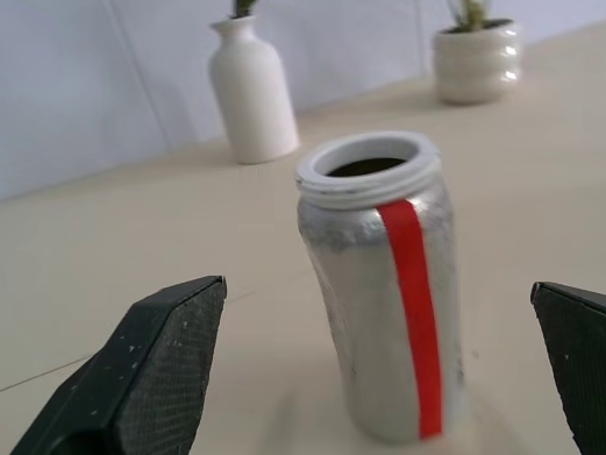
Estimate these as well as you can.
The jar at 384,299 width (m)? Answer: approx. 0.047 metres
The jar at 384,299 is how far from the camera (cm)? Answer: approx. 14.4 centimetres
